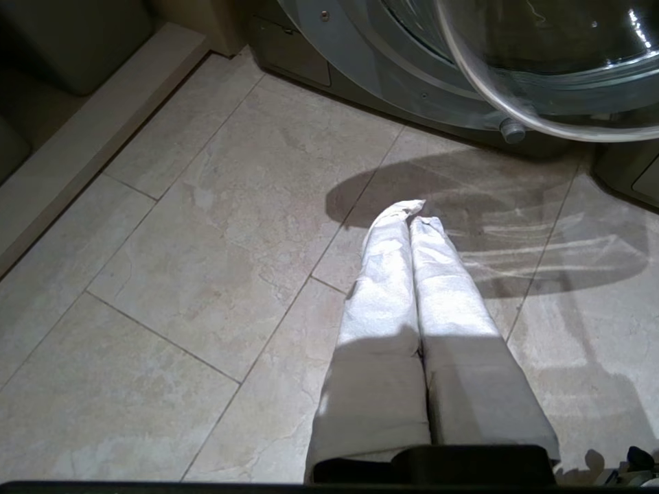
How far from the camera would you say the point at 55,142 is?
0.903 metres

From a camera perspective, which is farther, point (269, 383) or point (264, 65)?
point (264, 65)

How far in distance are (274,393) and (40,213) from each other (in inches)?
20.93

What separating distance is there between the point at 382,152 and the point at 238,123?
29.8cm

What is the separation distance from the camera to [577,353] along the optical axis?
0.652 meters

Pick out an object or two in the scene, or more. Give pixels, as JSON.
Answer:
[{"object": "door glass", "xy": [613, 90]}]

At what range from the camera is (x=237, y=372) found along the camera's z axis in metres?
0.706

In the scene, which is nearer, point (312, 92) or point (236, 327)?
point (236, 327)

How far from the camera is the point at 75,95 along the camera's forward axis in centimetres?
94.2

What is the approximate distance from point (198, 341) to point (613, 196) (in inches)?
29.61

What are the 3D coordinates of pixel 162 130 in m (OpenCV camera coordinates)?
(-0.333, -0.234, 0.935)

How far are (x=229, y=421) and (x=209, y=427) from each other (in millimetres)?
31

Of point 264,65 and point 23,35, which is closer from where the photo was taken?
point 23,35

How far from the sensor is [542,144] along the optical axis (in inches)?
30.10

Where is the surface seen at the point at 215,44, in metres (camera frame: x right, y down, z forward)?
(-0.241, -0.433, 0.985)

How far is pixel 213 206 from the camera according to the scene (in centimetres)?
84.3

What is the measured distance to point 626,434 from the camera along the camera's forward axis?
59.5 centimetres

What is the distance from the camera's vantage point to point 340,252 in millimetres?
774
